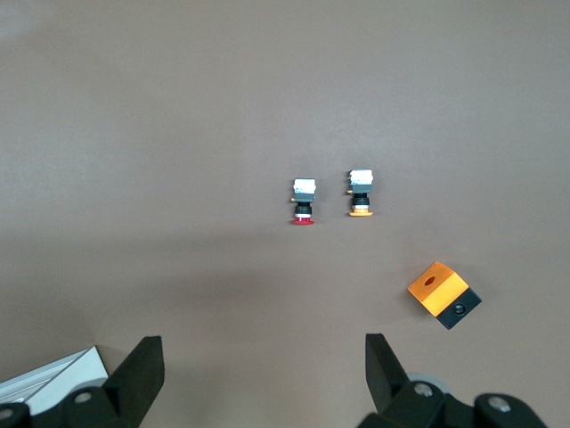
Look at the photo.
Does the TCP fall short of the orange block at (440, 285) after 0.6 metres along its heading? No
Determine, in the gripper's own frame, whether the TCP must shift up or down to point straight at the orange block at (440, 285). Down
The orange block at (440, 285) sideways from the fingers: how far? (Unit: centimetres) Right 25.3 centimetres
